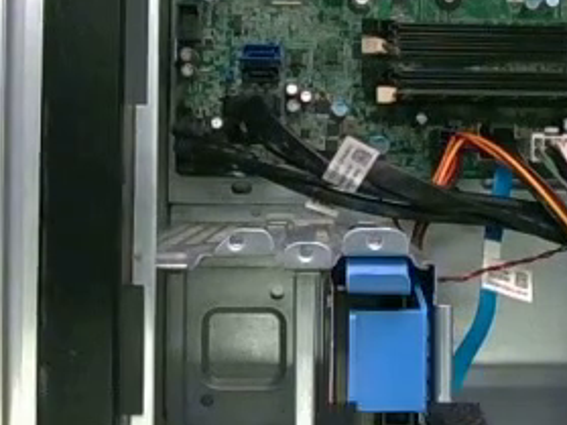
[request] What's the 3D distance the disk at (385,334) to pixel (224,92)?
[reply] around 16.7 cm
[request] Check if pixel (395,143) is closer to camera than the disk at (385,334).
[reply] no
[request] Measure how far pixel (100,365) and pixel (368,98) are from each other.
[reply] around 18.7 cm
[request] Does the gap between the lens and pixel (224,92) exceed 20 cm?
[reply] yes
